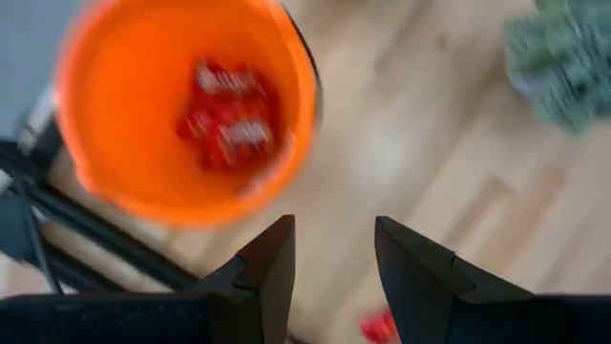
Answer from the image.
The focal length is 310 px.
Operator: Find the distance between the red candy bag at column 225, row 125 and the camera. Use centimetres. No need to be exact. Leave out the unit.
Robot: 28
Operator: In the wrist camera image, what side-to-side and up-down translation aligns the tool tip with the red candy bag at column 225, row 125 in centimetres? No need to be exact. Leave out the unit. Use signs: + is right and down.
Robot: [-9, 0]
